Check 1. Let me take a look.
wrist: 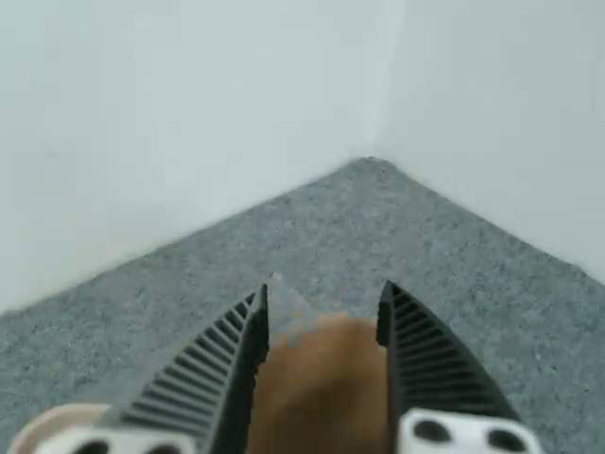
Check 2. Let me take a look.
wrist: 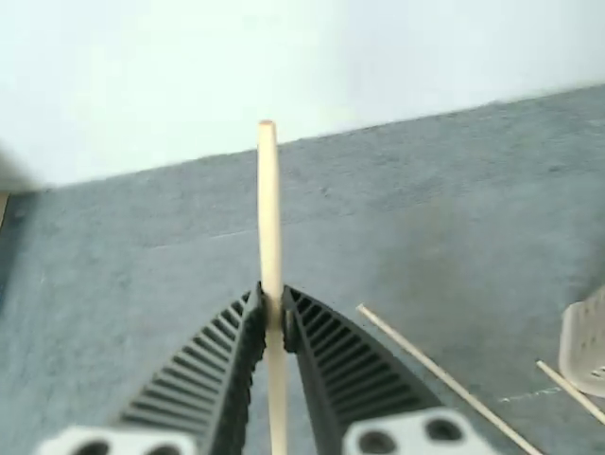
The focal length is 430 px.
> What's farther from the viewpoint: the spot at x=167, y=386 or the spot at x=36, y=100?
spot at x=36, y=100
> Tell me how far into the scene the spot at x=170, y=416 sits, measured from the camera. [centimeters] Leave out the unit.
8.2
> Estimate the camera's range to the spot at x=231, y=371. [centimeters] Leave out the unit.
9.1
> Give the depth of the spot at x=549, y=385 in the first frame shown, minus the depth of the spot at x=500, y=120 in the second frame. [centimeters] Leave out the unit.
-9.0
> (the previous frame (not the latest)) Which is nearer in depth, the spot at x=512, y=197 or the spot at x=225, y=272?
spot at x=225, y=272
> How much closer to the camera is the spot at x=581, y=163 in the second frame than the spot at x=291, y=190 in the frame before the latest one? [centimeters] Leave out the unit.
14.1
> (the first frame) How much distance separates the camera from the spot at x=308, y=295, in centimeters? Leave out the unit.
41.7
